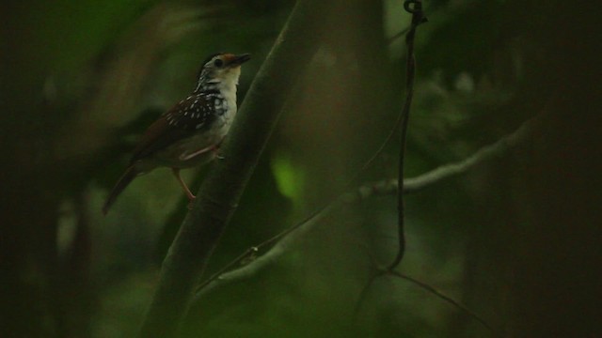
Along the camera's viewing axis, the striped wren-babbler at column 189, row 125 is 92.8 cm out.
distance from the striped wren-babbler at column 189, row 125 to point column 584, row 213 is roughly 48.5 cm
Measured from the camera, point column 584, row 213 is 47.7 cm away.
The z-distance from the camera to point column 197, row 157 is 88.7 cm.
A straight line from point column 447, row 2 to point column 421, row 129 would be 15.1 cm long.
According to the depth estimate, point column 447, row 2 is 99.9 cm from the camera.
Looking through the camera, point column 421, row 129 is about 112.1 cm away.
